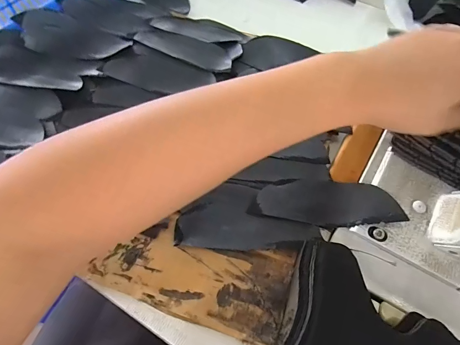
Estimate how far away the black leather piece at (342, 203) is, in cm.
30.7
